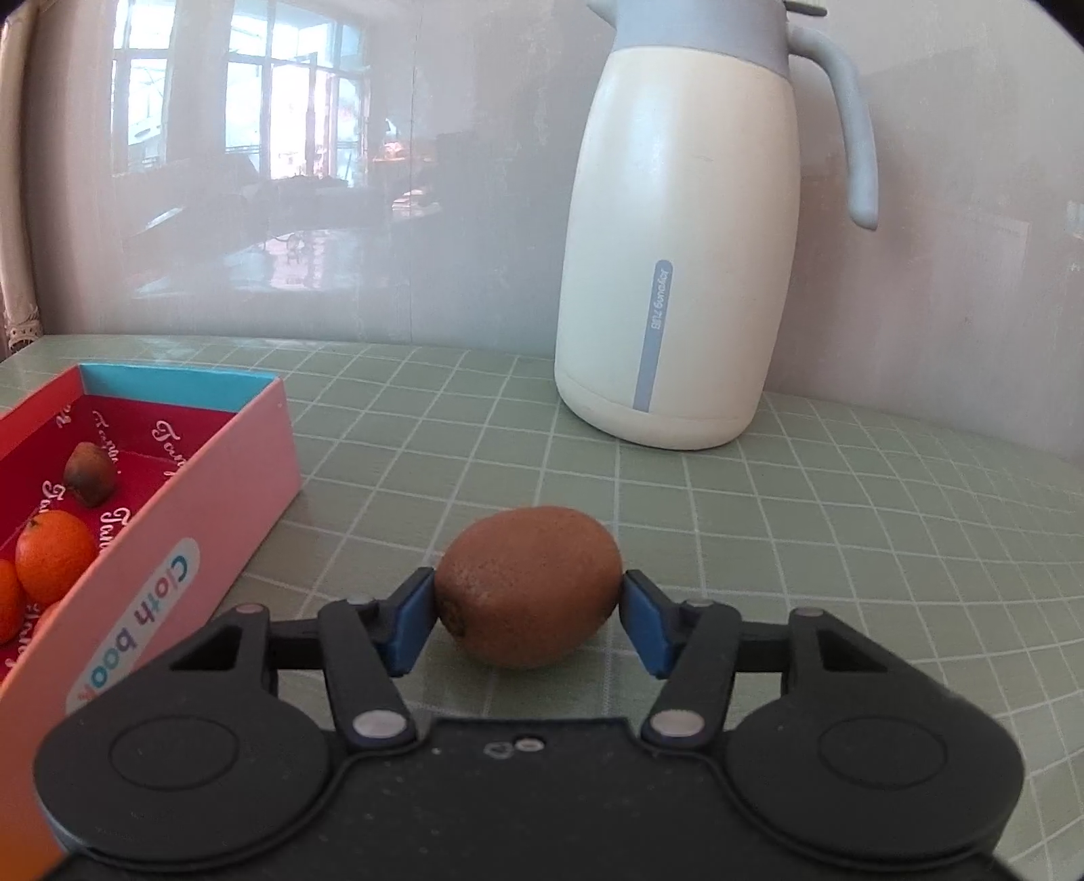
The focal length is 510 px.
In a vertically flipped version of this photo, is the red box at [171, 530] on the right or left? Answer in JSON.
Answer:
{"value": "left"}
If y grows downward from the top of the photo, does the white thermos jug at [683, 218] have a smaller y than the large brown kiwi at [528, 582]? Answer in JSON.
Answer:
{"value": "yes"}
